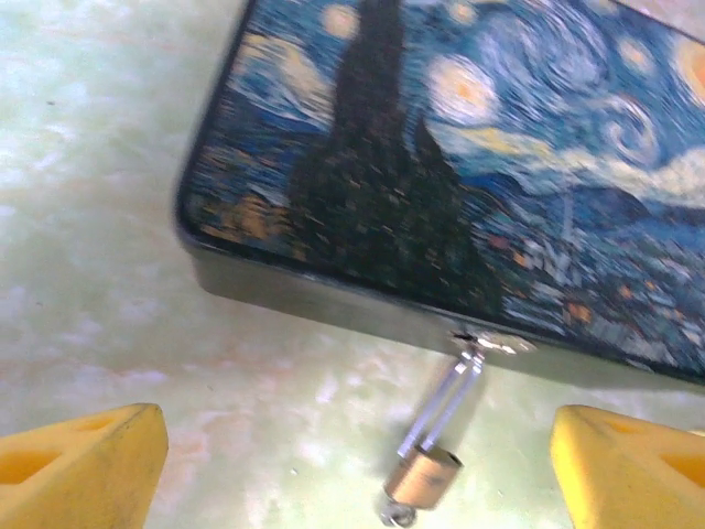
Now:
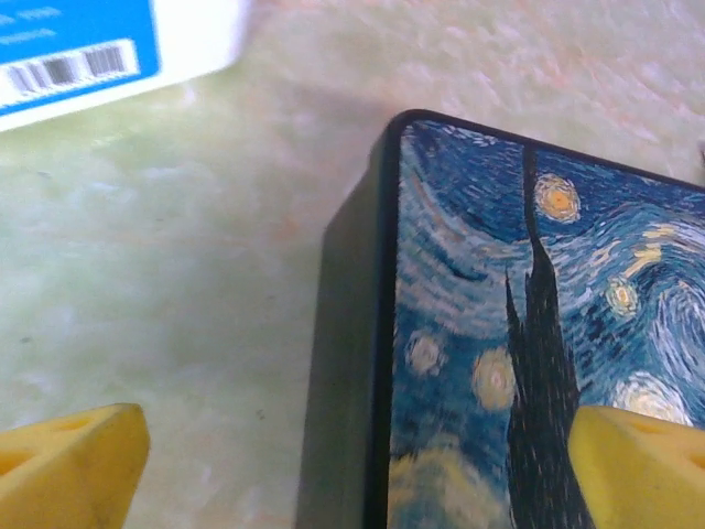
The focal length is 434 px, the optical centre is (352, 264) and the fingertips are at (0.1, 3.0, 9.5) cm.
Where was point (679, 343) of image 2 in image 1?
[501, 52]
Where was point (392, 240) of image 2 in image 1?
out of view
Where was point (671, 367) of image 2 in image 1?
[489, 62]
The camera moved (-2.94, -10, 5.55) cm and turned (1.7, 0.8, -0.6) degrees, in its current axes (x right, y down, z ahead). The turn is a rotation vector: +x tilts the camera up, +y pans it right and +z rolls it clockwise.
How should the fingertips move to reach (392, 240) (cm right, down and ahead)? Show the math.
Match in image 1: out of view, so can't triangulate
Estimated depth ≈ 11.6 cm
Right of the camera = (x - centre x) · depth / focal length = (392 - 352) · 11.6 / 434 = 1.1 cm
Down from the camera = (y - centre y) · depth / focal length = (240 - 264) · 11.6 / 434 = -0.6 cm
From the fingertips = (right, down, depth) - fingertips = (1.1, -0.6, 11.6) - (0.1, 3.0, 9.5) = (1.0, -3.6, 2.1) cm
Between the fingers? no
